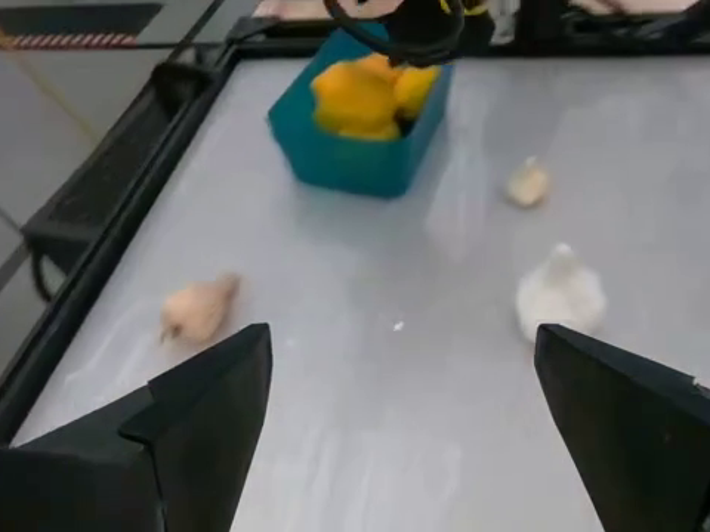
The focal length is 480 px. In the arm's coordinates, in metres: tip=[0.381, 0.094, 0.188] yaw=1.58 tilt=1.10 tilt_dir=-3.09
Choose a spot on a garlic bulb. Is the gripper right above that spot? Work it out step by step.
Garlic bulb: at (561, 290)
Where the gripper would land: below the image
Gap right in the image ≈ 0.099 m
Gap up in the image ≈ 0.129 m
Image right, in the arm's axes = (cos(yaw), sin(yaw)) = (cos(1.58), sin(1.58)) = (-0.009, 1.000)
Image up, in the arm's axes = (-sin(yaw), cos(yaw)) = (-1.000, -0.009)
Move = gap right · image right + gap up · image up = 0.099 · (-0.009, 1.000) + 0.129 · (-1.000, -0.009) = (-0.130, 0.098) m
Goal = tip + move = (0.381, 0.094) + (-0.130, 0.098) = (0.251, 0.192) m
Distance to move = √((-0.130)² + 0.098²) = 0.163 m
Lined up (within 0.02 m)? 0.163 ≥ 0.02, so no
